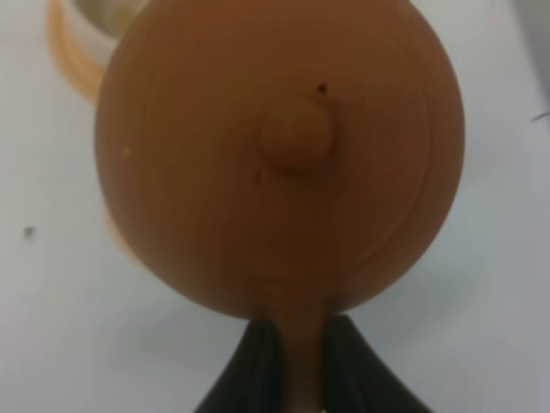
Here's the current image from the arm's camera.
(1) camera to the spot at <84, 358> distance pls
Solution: approx. 218 millimetres
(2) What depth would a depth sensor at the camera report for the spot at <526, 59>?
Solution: approx. 285 millimetres
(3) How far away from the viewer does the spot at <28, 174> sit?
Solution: approx. 211 millimetres
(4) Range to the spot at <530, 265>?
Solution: approx. 288 millimetres
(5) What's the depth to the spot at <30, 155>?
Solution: approx. 212 millimetres
